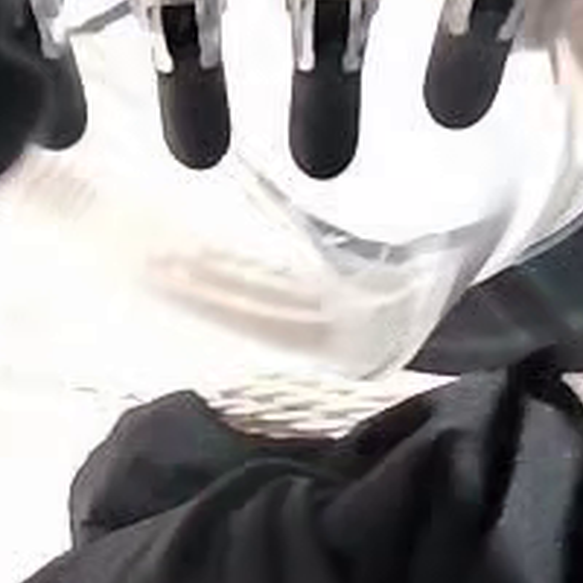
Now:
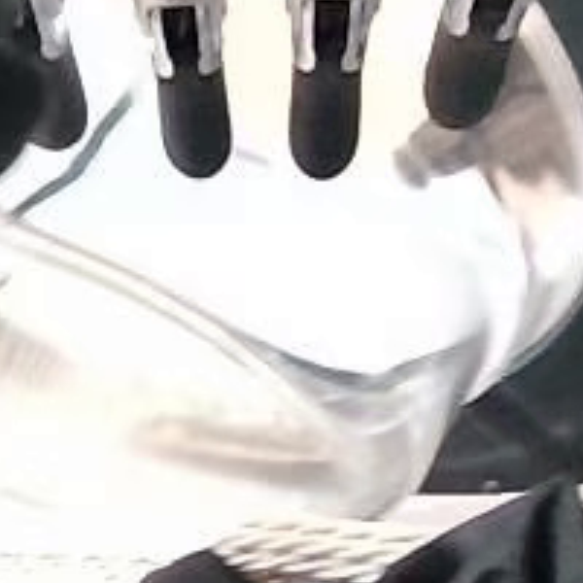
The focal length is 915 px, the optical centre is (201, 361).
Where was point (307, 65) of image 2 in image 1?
on the gripper
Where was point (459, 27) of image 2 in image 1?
on the gripper
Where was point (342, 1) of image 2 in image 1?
on the gripper
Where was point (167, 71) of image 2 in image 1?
on the gripper
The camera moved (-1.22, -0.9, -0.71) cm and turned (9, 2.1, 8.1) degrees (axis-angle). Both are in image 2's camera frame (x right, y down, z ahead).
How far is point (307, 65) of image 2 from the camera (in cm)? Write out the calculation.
Match in image 1: it moves with the camera, so can't triangulate
Depth: about 15.7 cm
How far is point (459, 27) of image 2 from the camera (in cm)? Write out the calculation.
Match in image 1: it moves with the camera, so can't triangulate
Depth: about 14.4 cm
